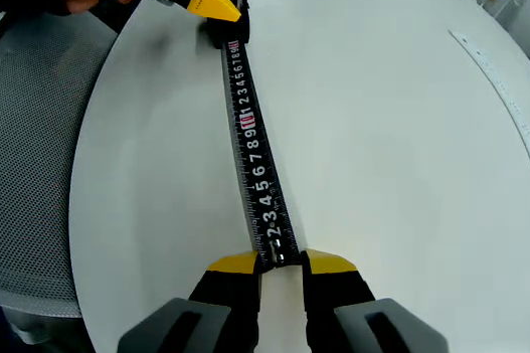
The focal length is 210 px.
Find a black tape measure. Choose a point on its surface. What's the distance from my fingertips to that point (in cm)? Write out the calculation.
Where the fingertips would meet: pixel (282, 249), depth ≈ 12.5 cm
Black tape measure: pixel (263, 201), depth ≈ 12.8 cm
Forward = object depth − fingertip depth = 12.8 − 12.5 = 0.3 cm
Right of the fingertips ≈ -1.1 cm
Down from the fingertips ≈ -3.1 cm
Straight-line distance = √(forward² + right² + down²) = √(0.3² + (-1.1)² + (-3.1)²) = 3.3 cm
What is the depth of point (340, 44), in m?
0.205
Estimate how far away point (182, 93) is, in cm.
18.5
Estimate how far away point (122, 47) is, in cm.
24.1
